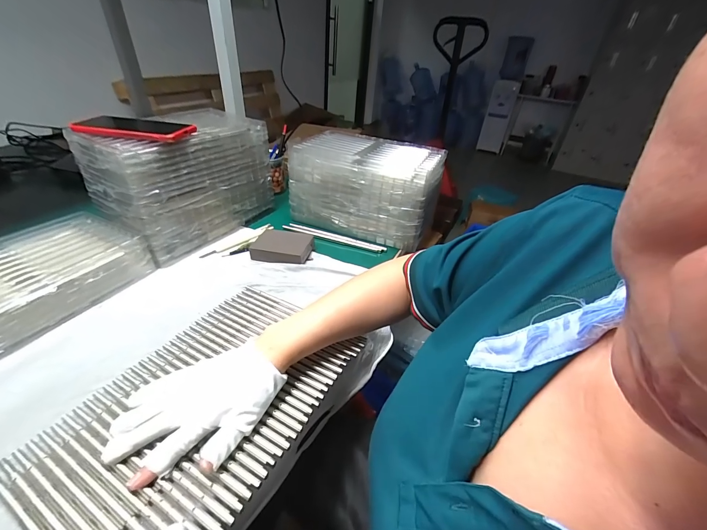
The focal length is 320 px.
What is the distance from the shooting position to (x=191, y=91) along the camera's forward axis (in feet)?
5.485

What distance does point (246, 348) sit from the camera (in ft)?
1.156

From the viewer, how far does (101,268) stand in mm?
448

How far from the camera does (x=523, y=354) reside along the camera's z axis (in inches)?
7.72

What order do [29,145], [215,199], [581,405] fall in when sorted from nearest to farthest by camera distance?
[581,405], [215,199], [29,145]

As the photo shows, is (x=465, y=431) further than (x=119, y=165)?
No

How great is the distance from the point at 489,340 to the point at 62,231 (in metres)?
0.629

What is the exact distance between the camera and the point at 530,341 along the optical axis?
19.4cm

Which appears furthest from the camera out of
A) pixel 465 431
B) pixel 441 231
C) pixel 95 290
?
pixel 441 231

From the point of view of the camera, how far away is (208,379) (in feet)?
1.126

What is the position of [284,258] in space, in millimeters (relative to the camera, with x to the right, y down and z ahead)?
(-118, -11, 550)

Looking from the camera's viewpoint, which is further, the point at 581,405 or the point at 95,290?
the point at 95,290

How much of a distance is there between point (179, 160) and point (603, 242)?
543 mm

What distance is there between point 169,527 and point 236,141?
54.0 centimetres

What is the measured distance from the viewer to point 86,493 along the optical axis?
273 millimetres

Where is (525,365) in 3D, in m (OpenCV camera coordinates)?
(0.105, 0.061, 0.195)

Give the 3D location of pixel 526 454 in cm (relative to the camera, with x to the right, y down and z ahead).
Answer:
(9.7, 10.6, 17.9)

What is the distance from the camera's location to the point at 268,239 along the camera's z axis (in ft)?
1.977

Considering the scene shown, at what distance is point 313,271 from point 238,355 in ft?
0.715

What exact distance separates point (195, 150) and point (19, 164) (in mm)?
613

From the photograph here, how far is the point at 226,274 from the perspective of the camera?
0.535 meters

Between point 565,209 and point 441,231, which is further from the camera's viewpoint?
point 441,231

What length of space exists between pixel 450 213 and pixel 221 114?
1.845m
